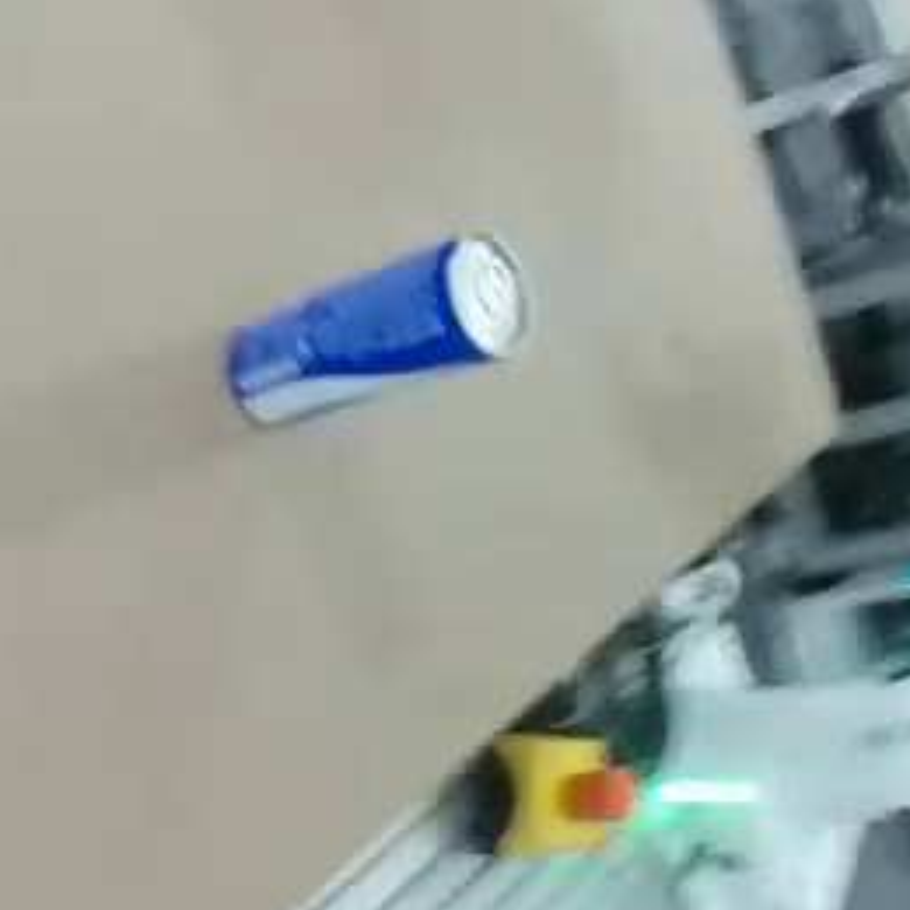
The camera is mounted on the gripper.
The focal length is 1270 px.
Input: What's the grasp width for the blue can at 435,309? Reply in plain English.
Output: Around 4.6 centimetres, I'd say.
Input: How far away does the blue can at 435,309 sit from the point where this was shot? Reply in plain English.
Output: 47.3 centimetres or so.
